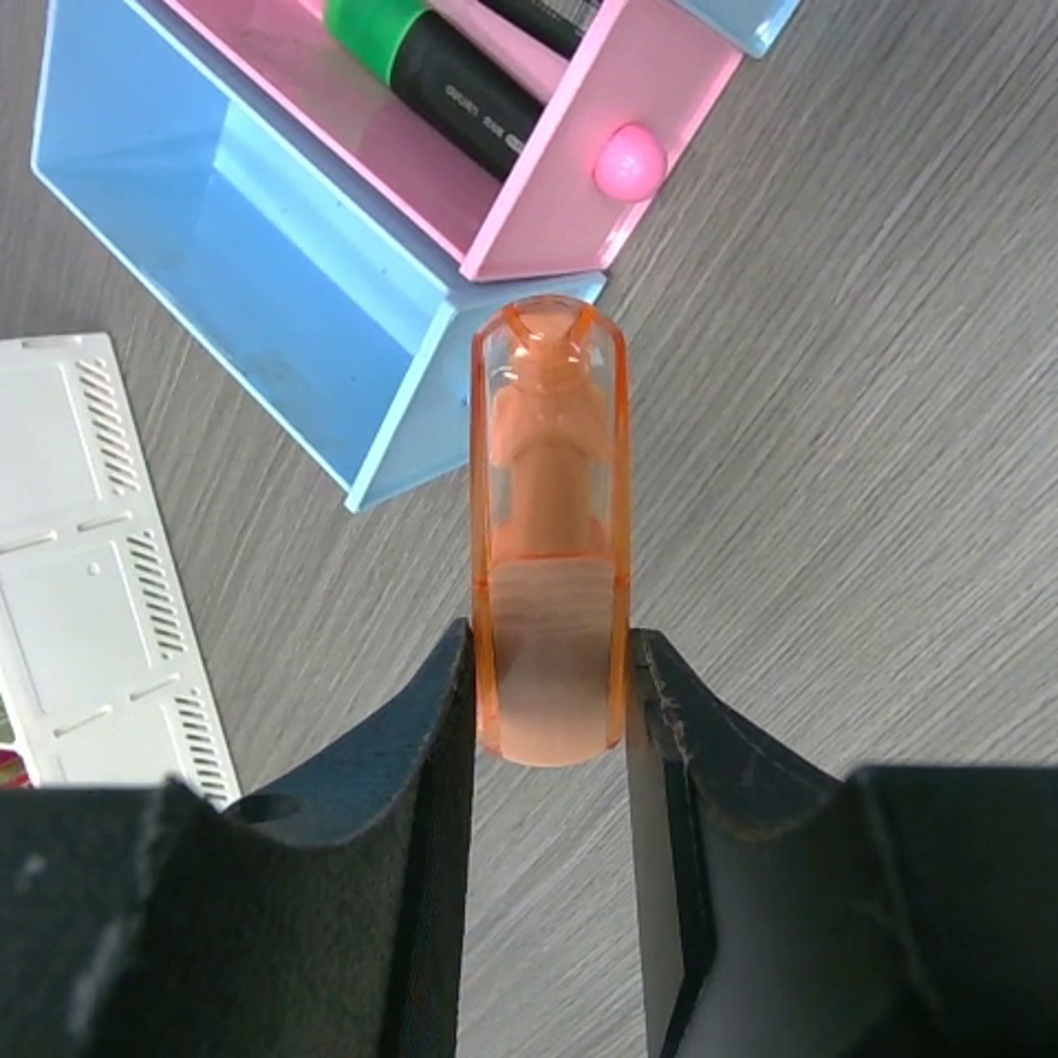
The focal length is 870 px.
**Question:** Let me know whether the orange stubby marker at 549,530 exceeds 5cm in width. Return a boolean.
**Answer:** False

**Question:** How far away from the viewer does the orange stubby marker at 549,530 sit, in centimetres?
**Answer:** 13.2cm.

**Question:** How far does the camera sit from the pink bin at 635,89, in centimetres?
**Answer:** 20.6cm.

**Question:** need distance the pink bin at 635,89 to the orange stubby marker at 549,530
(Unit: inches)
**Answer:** 5.1in.

